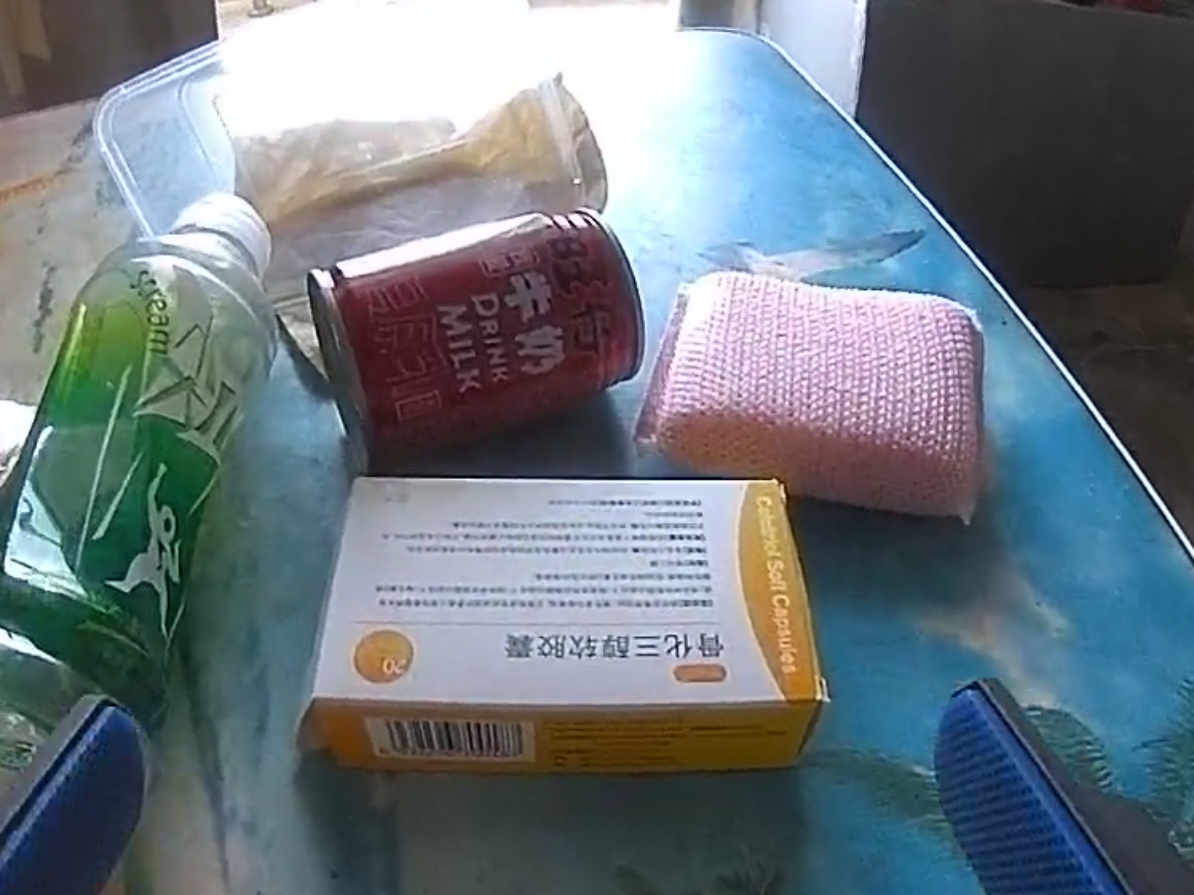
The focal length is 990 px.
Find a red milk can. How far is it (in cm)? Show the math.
Position in the image: (489, 335)
Endpoints: (455, 232), (511, 431)
Size in pixels = √((511 − 455)² + (431 − 232)²) = 207 px
True size ≈ 6.2 cm
Distance from the camera = focal length × true size / size in pixels = 990 × 6.2 / 207 = 29.7 cm
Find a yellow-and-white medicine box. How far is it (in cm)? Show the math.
Position in the image: (569, 622)
Endpoints: (320, 623), (814, 627)
Size in pixels = √((814 − 320)² + (627 − 623)²) = 494 px
True size ≈ 11.8 cm
Distance from the camera = focal length × true size / size in pixels = 990 × 11.8 / 494 = 23.6 cm
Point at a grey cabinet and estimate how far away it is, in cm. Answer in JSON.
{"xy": [1036, 125], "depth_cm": 100.7}
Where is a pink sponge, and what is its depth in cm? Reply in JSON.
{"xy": [824, 390], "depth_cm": 28.7}
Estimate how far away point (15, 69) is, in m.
1.080
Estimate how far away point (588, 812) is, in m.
0.225
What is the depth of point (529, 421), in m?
0.325
